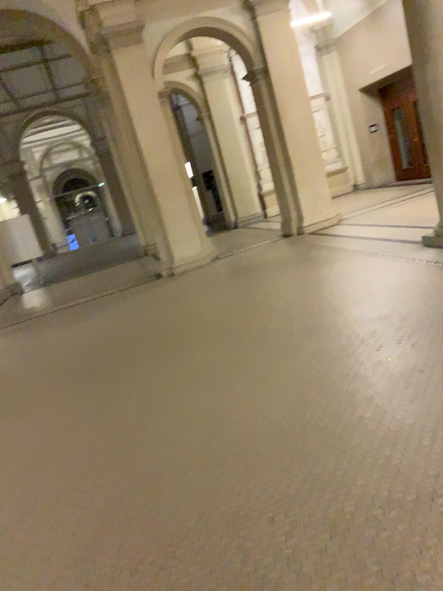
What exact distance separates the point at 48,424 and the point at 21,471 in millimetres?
629

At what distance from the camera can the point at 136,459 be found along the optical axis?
290 centimetres

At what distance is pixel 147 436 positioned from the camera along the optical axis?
314 centimetres

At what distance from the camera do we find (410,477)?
210 centimetres

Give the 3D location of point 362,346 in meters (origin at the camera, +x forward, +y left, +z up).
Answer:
(3.61, -1.04, -0.42)

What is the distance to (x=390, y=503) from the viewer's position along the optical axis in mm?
1988

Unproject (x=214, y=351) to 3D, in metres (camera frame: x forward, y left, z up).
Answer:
(4.35, 0.05, -0.55)

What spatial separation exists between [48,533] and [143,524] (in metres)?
0.52

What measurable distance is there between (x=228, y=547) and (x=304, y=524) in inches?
12.7

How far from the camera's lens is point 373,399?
2820mm

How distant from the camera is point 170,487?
2.52m

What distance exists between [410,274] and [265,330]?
161 centimetres

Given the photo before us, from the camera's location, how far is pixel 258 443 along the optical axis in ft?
8.84

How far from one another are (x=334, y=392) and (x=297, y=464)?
2.40 feet

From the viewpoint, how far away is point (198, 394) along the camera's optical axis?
139 inches

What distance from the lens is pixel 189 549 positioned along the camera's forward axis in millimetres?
2041

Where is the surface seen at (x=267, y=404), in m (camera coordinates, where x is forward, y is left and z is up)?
(3.12, -0.30, -0.73)
